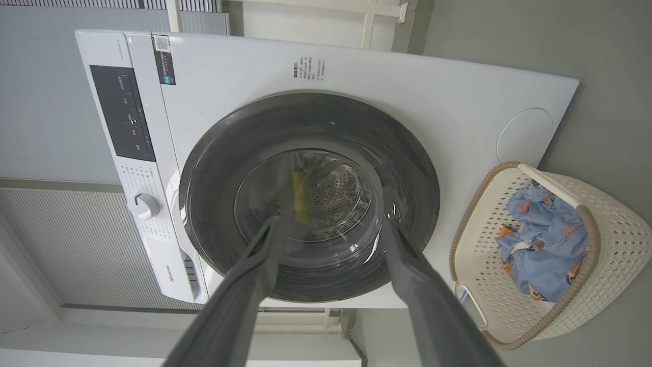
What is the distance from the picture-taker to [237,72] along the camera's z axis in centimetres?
36.2

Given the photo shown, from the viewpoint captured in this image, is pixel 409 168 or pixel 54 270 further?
pixel 54 270

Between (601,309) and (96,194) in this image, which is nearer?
(601,309)

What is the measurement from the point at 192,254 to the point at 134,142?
9.66 inches

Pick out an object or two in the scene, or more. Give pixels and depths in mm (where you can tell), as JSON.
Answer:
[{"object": "basket", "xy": [606, 213]}, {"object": "door", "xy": [308, 197], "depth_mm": 518}]

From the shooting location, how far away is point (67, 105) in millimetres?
1142

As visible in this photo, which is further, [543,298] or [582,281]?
[543,298]

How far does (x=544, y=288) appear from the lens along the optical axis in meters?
0.39

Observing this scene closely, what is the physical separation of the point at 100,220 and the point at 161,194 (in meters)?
1.45

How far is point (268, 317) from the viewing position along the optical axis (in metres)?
1.80

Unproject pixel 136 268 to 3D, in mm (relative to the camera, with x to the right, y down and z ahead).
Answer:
(-1227, 548, 1601)

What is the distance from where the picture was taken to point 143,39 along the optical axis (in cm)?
33.2

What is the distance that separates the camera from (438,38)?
2.955 feet

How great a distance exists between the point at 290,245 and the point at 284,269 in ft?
0.17

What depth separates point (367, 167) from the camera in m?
0.44

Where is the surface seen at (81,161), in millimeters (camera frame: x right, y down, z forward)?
(-1299, -123, 1290)

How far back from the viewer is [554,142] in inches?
18.13

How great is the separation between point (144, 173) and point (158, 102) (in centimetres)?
13.3
